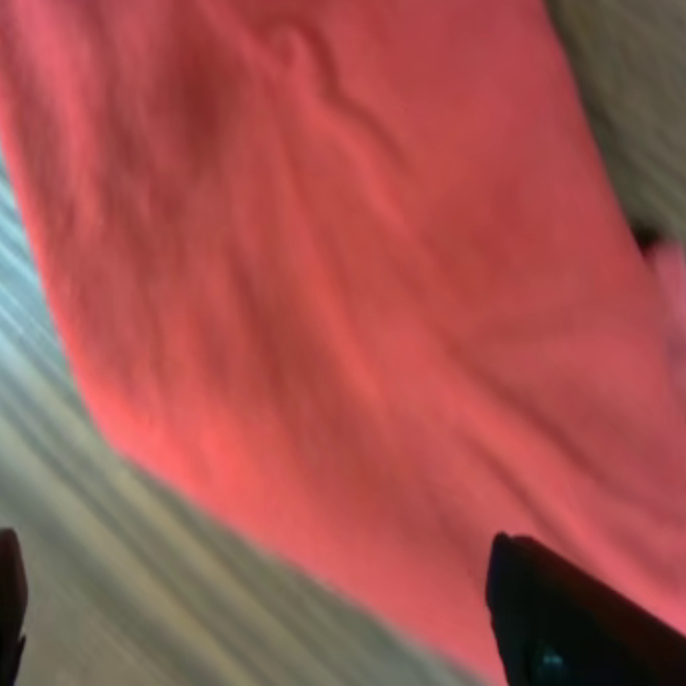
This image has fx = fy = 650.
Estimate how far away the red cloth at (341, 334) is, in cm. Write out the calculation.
Actual size ≈ 16.7 cm
Opposite edges: (89, 409), (637, 248)
Apparent size = sqrt((637 - 89)^2 + (409 - 248)^2) = 571 px
Distance = focal length * actual size / apparent size = 650 * 16.7 / 571 = 19.0 cm
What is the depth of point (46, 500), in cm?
22.5
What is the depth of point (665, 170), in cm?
15.7
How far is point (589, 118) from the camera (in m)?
0.160
